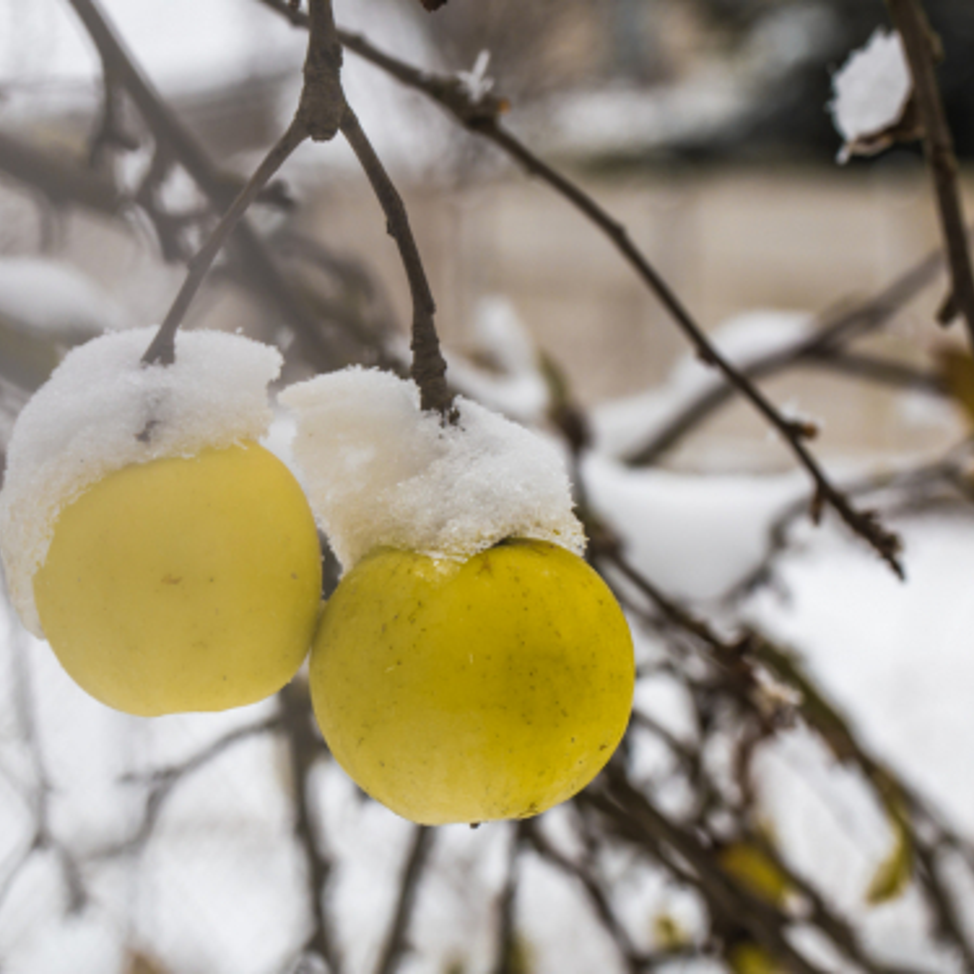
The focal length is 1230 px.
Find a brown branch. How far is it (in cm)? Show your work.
Pixel: (416, 276)
Endpoints: (351, 112), (450, 422)
Span in the image = sqrt((450 - 351)**2 + (422 - 112)**2) = 325 px
Actual span ~ 6.8 cm
Depth = focal length * actual span / span in the image = 1230 * 6.8 / 325 = 25.7 cm
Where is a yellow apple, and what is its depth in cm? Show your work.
Pixel: (474, 681)
Endpoints: (312, 692), (632, 668)
Span in the image = sqrt((632 - 312)**2 + (692 - 668)**2) = 321 px
Actual span ~ 6.2 cm
Depth = focal length * actual span / span in the image = 1230 * 6.2 / 321 = 23.8 cm
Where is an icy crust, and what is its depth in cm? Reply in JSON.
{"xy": [120, 429], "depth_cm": 24.5}
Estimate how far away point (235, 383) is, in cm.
25.4
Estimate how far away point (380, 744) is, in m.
0.235
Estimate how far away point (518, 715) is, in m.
0.233
